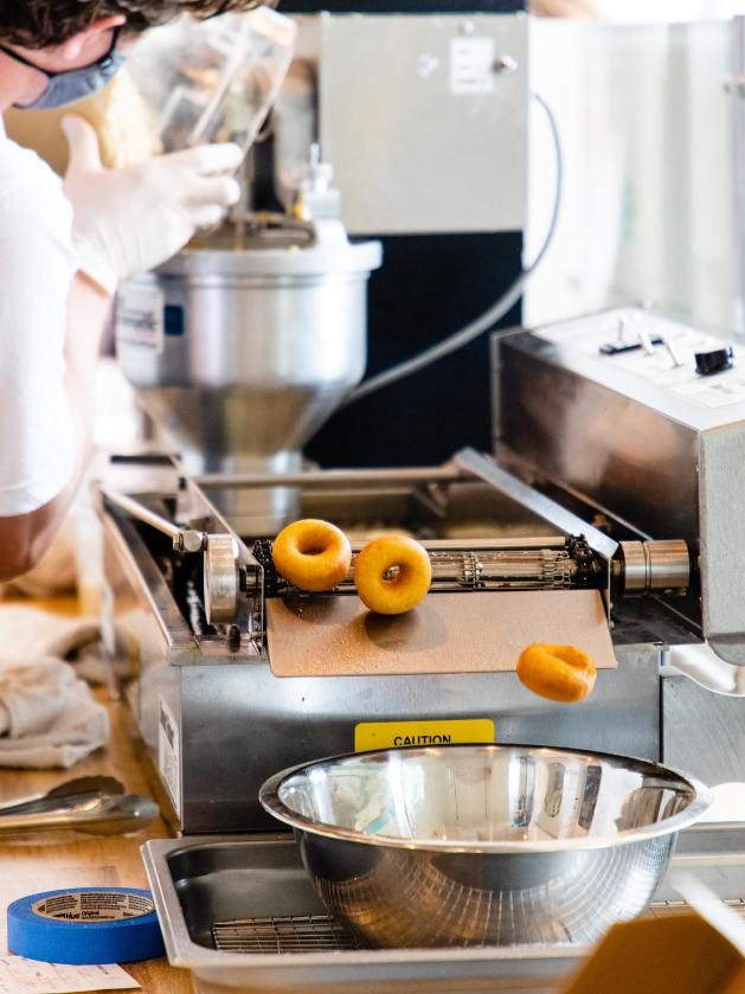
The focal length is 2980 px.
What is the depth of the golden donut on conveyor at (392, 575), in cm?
286.7
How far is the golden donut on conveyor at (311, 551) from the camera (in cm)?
288.1
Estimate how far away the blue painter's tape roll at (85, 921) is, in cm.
271.1
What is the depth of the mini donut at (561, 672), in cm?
277.6
